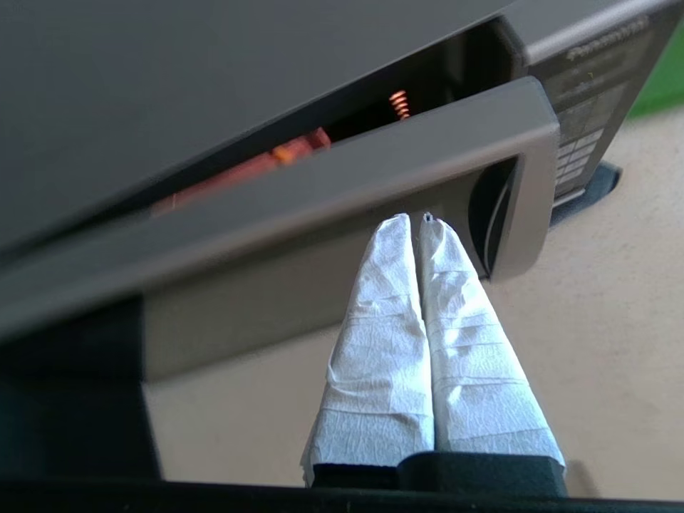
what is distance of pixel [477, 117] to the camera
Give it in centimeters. 21.7
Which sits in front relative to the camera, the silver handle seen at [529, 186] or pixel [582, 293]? silver handle seen at [529, 186]
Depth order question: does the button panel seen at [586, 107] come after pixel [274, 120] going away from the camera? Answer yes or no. Yes
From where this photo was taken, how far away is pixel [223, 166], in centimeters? 25.3
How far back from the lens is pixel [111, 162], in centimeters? 26.2
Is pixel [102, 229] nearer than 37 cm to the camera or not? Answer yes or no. Yes
